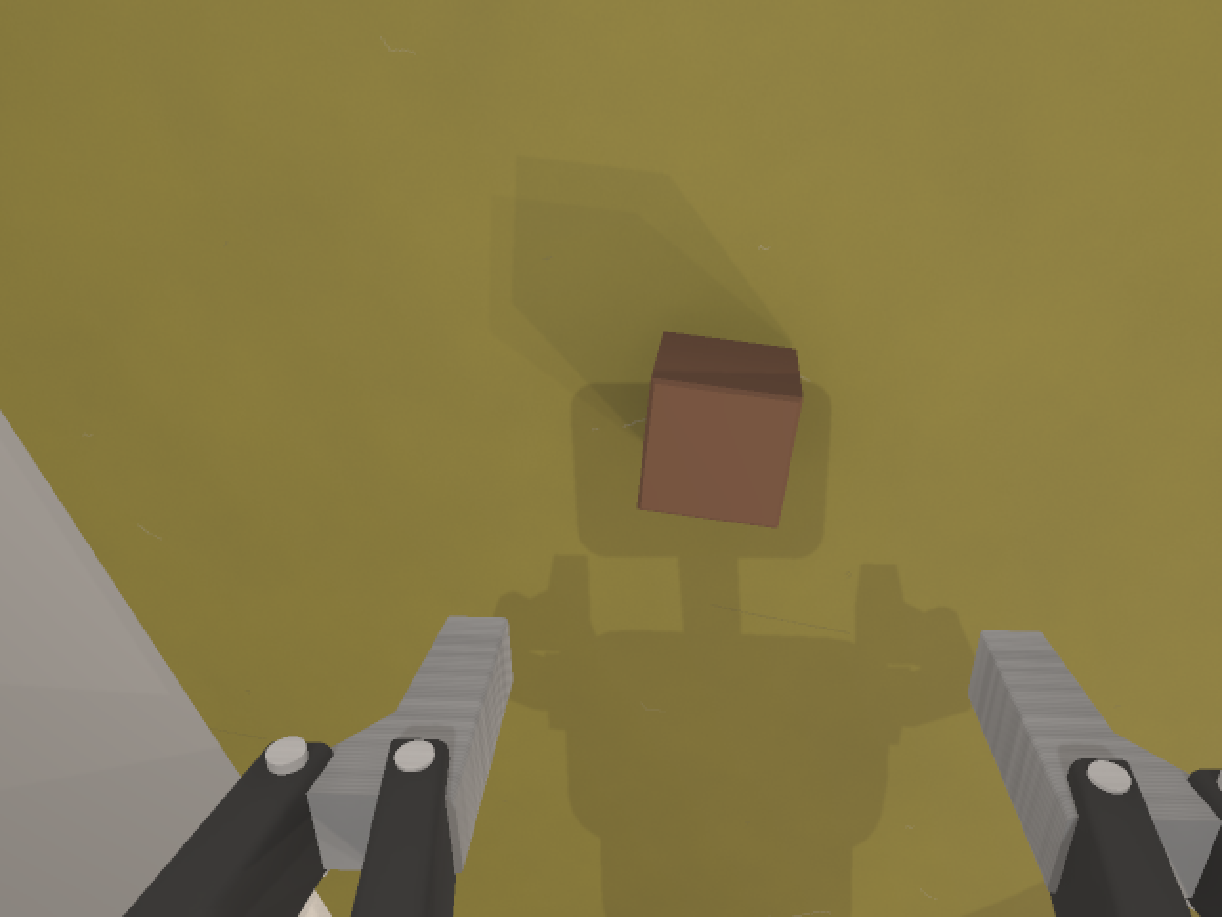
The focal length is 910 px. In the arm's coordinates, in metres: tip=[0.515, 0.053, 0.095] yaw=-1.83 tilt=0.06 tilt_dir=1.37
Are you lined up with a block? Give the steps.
Block: at (720, 428)
Going straight down, the gripper lands at: (743, 456)
Offset right in the picture ≈ -0.005 m
Offset up in the picture ≈ 0.006 m
Picture right, in the arm's axes = (cos(yaw), sin(yaw)) = (cos(-1.83), sin(-1.83)) = (-0.256, -0.967)
Picture up, in the arm's axes = (-sin(yaw), cos(yaw)) = (0.967, -0.256)
Move = offset right × picture right + offset up × picture up = -0.005 × (-0.256, -0.967) + 0.006 × (0.967, -0.256) = (0.007, 0.003) m
New position = tip + move = (0.515, 0.053) + (0.007, 0.003) = (0.522, 0.056) m
Length of the move = √(0.007² + 0.003²) = 0.008 m
Lined up (within 0.02 m)? 0.008 < 0.02, so yes
